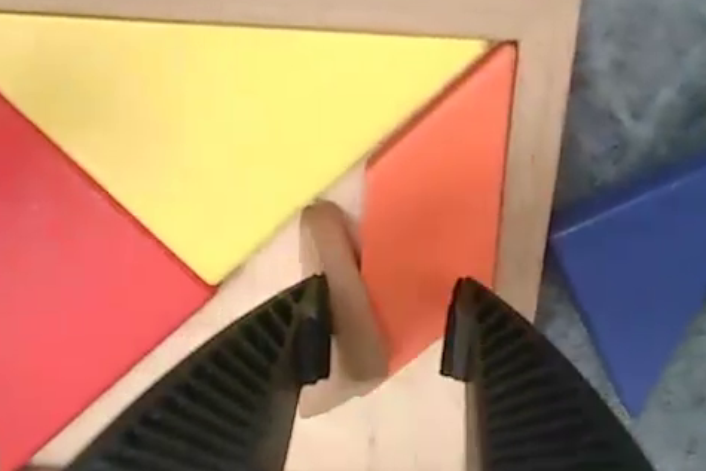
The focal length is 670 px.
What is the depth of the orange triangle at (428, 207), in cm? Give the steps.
Real size ≈ 2.6 cm
Endpoints: (363, 201), (498, 215)
Size in pixels = √((498 - 363)² + (215 - 201)²) = 136 px
Distance = focal length × real size / size in pixels = 670 × 2.6 / 136 = 12.8 cm
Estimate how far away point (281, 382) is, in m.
0.100
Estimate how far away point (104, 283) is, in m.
0.134
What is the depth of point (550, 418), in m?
0.090
